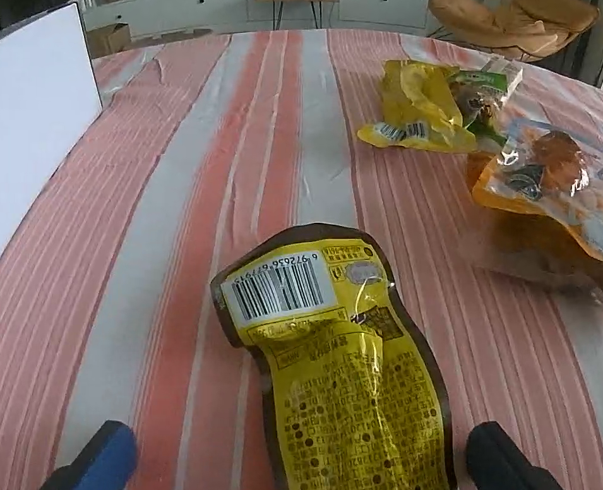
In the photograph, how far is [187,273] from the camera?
15.9 cm

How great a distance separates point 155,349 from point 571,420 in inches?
6.30

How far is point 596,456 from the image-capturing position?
0.318 feet

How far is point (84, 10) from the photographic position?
2222mm

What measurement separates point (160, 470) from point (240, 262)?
0.076m

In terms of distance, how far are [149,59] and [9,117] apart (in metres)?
0.268

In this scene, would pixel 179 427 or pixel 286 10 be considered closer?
pixel 179 427

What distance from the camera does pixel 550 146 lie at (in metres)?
0.220

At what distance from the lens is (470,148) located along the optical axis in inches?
8.02

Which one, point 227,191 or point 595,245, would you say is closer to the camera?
point 595,245

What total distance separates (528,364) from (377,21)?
2.727 meters

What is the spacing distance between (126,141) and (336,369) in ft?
0.723

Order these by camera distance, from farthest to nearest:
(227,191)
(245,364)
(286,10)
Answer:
(286,10) > (227,191) > (245,364)

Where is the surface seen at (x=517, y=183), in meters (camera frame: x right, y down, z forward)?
(0.110, -0.036, 0.177)

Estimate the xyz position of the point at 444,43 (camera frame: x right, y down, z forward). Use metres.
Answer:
(0.175, -0.261, 0.422)

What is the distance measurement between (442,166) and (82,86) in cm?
26.5

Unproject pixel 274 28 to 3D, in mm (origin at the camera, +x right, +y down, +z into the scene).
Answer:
(-176, -1487, 2360)

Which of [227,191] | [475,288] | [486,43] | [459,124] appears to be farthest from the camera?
[486,43]

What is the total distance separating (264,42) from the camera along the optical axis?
1.349 ft

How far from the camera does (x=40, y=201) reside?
0.205 m

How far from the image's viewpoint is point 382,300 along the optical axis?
130 millimetres

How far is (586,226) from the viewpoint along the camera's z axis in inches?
6.15
